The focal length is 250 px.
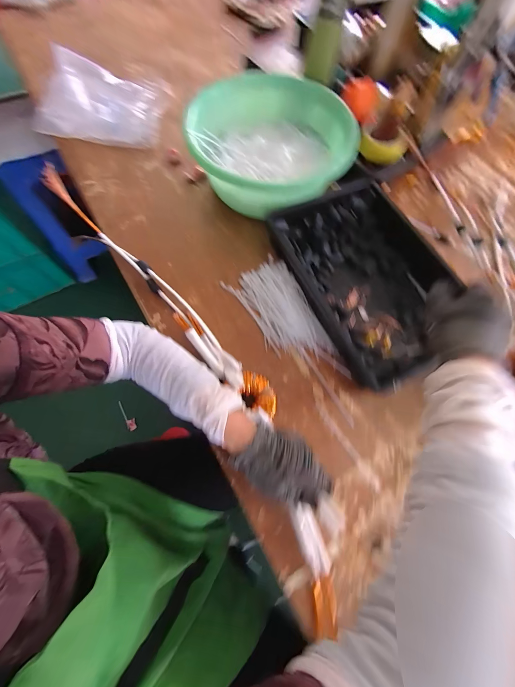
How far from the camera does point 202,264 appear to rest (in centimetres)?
49.3

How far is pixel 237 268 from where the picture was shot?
1.600ft

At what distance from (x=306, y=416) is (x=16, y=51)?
1289mm

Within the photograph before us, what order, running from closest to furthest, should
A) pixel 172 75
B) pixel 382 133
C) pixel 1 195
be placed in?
pixel 382 133 < pixel 172 75 < pixel 1 195

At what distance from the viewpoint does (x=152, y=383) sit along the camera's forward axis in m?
0.358

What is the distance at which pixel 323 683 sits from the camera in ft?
0.417

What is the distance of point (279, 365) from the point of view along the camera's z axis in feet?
1.416

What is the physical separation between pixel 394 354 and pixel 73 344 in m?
0.466

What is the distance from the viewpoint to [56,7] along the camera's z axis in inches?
28.55

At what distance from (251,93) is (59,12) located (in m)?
0.716

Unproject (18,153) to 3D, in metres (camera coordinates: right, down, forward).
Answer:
(-0.798, -0.635, 0.849)

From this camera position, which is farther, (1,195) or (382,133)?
(1,195)

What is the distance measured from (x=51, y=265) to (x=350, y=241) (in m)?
1.232

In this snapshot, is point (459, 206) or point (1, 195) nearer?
point (459, 206)

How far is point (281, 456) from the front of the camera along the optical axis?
0.930ft

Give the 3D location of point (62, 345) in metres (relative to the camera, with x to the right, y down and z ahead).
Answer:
(-0.210, 0.002, 0.274)

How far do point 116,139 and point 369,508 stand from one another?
0.870 meters

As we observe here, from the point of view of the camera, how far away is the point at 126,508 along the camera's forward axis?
392mm

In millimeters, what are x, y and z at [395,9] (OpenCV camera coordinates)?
(408, -986, 750)

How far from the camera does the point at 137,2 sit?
786mm

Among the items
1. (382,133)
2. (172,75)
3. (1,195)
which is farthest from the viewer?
(1,195)

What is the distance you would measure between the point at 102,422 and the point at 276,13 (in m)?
1.528
